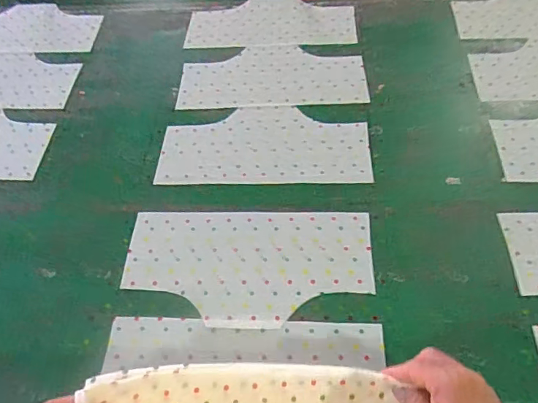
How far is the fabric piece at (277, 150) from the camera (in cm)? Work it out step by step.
Opposite edges: (161, 146), (369, 145)
Real size ~ 32.4 cm
Size in pixels = sqrt((369 - 161)**2 + (146 - 145)**2) = 208 px
Focal length ~ 470 px
Depth = focal length * real size / size in pixels = 470 * 32.4 / 208 = 73.2 cm
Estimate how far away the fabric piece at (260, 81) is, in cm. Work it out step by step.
Opposite edges: (180, 80), (365, 72)
Real size ~ 32.5 cm
Size in pixels = sqrt((365 - 180)**2 + (80 - 72)**2) = 185 px
Depth = focal length * real size / size in pixels = 470 * 32.5 / 185 = 82.6 cm
